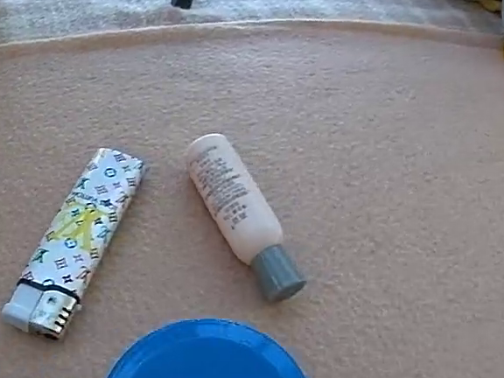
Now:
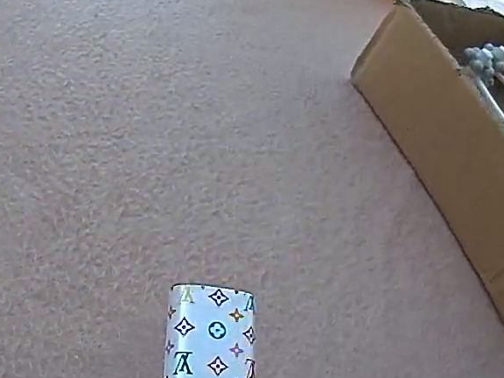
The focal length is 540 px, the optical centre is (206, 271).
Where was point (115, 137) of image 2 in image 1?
[413, 377]
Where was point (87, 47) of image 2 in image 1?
[356, 240]
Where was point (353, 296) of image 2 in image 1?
out of view
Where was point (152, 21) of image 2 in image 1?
[407, 189]
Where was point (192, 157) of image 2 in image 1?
out of view
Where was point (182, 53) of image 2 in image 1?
[447, 238]
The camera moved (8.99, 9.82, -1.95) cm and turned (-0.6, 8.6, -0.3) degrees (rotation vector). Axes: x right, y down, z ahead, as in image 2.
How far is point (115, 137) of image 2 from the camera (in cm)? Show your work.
Match in image 1: (413, 377)
Lens distortion: too large to triangulate
Estimated depth ~ 22.8 cm
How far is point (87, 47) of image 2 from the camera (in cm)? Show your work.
Match in image 1: (356, 240)
Lens distortion: too large to triangulate
Estimated depth ~ 25.2 cm
